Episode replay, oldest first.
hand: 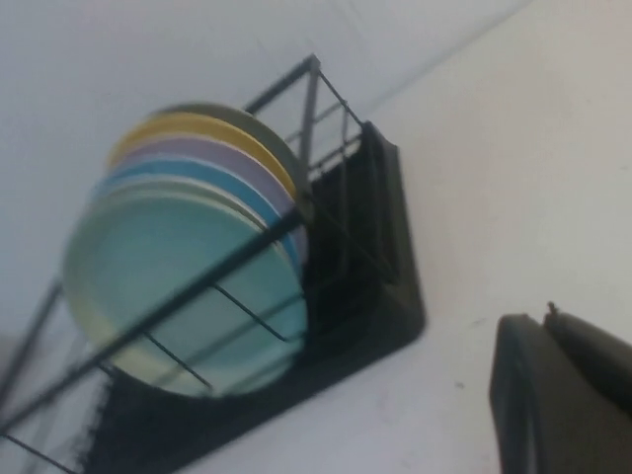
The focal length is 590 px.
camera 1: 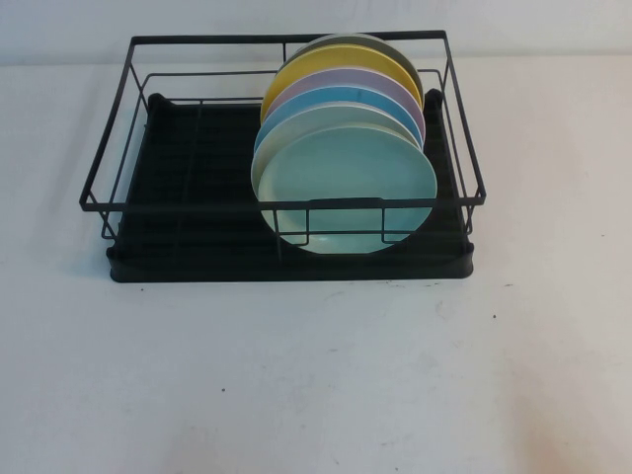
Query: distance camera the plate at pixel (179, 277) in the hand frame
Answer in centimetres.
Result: It's 45.7 cm away.
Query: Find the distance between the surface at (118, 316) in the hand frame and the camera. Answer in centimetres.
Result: Approximately 48.3 cm.
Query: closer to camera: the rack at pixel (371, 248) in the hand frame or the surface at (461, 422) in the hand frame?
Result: The surface at (461, 422) in the hand frame is in front.
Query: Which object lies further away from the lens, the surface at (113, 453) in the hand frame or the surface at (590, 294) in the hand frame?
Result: The surface at (113, 453) in the hand frame is further away.
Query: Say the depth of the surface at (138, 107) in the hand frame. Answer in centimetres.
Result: I'd say 81.1 cm.
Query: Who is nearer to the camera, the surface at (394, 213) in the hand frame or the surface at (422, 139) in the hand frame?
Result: The surface at (394, 213) in the hand frame is nearer the lens.
